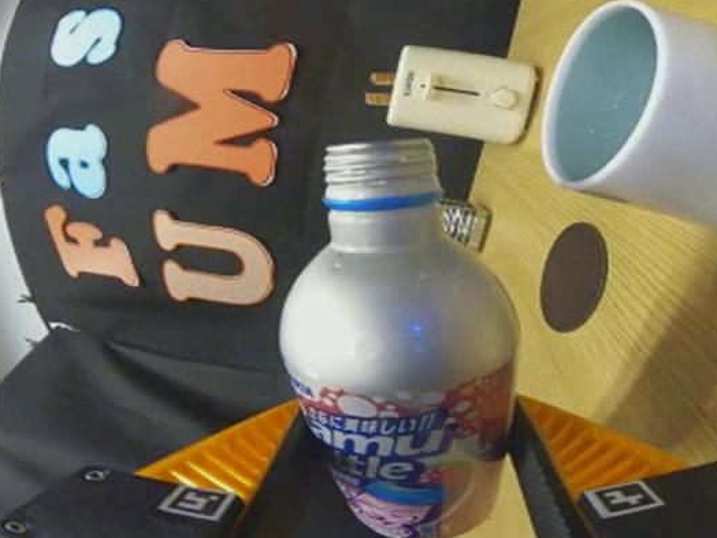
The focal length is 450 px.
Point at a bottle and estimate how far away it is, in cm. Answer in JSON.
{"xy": [398, 327], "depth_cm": 9.5}
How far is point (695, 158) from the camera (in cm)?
8.6
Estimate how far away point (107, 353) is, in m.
1.166
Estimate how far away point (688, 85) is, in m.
0.077
